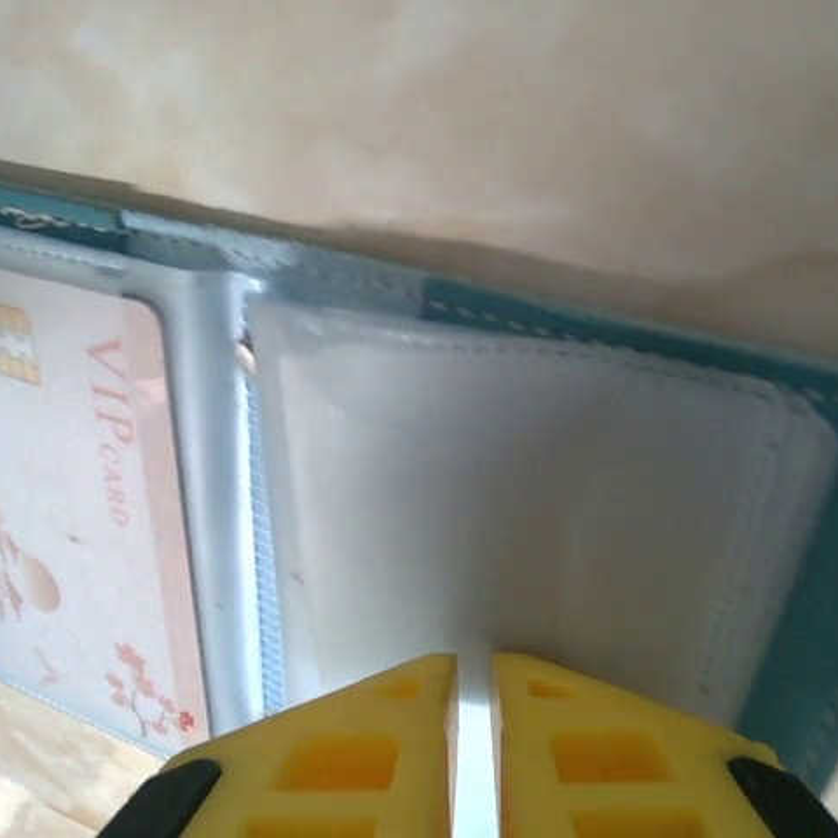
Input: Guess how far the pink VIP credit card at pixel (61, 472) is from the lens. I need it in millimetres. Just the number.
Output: 104
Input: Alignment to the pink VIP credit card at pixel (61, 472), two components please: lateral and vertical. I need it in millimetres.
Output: 63 left, 21 up
